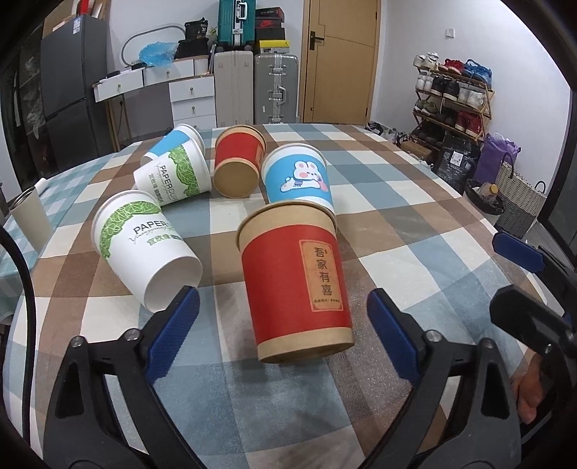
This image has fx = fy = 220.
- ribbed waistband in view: No.
- the spot at [378, 278] observed depth: 0.217 m.
- distance camera to the spot at [210, 93]: 1.607 m.
